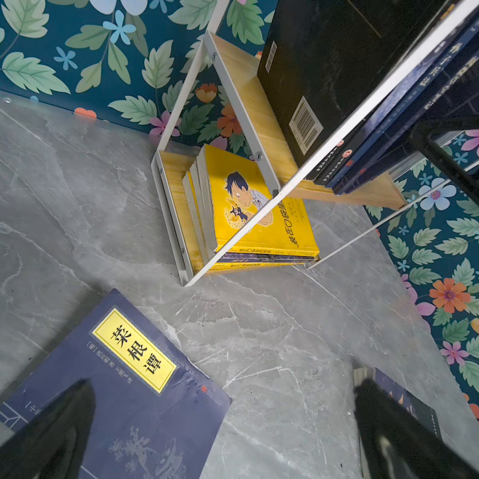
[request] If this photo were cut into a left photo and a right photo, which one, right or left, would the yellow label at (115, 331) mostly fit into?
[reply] left
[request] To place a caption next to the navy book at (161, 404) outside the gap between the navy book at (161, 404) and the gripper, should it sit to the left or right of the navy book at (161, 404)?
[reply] left
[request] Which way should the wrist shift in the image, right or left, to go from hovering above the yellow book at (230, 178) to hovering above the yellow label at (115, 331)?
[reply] left
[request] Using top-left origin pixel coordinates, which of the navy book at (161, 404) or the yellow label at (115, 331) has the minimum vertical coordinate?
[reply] the yellow label
